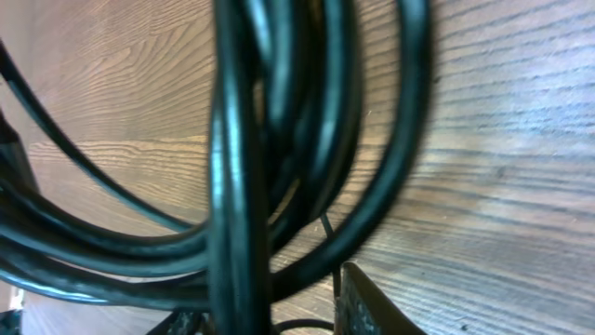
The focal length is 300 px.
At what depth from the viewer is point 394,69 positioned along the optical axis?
0.18 metres

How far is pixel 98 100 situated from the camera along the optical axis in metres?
0.45

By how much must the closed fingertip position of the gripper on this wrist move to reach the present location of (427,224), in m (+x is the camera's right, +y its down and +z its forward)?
(0.075, -0.001, 0.076)

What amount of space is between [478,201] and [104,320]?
49.1 cm

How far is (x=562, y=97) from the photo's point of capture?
137mm

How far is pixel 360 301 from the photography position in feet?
0.23

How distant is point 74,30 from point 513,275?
0.67 meters

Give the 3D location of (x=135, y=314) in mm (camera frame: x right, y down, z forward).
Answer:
(-196, 182, 368)

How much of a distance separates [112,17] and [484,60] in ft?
1.56

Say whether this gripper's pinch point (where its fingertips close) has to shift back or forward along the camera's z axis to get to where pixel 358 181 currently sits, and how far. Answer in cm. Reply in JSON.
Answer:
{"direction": "forward", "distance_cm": 10.1}

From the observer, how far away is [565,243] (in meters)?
0.14

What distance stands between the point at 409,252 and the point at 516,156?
75mm

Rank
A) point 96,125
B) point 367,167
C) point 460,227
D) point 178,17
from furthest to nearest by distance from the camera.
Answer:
point 96,125 → point 178,17 → point 367,167 → point 460,227

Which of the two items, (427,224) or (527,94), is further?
(427,224)

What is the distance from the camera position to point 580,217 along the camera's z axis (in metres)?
0.13

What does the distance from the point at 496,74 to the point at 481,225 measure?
0.08m

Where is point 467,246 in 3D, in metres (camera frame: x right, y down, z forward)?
(0.091, 0.042, 0.159)

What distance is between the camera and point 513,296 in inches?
5.76

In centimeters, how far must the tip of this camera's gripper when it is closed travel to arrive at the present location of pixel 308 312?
14.2

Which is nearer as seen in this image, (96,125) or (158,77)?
(158,77)

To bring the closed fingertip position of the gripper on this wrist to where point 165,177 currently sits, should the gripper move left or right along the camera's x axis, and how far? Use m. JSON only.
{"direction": "left", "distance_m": 0.142}

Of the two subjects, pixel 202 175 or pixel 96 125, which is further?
pixel 96 125

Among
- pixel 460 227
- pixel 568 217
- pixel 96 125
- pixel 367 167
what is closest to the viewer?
pixel 568 217

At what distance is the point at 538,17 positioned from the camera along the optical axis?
0.14 meters

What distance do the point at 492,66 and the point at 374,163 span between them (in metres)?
0.08

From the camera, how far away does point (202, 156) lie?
293mm

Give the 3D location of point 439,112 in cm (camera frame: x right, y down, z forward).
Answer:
(8.1, -3.0, 16.8)
